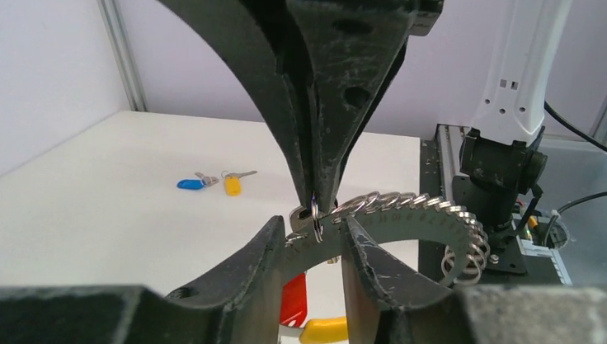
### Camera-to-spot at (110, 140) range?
740mm

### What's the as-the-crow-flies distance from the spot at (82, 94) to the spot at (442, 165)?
747mm

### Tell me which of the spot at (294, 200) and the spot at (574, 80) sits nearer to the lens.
the spot at (294, 200)

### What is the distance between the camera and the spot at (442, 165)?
616mm

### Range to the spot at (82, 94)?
773mm

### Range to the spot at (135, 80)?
881mm

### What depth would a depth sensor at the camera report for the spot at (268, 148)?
690mm

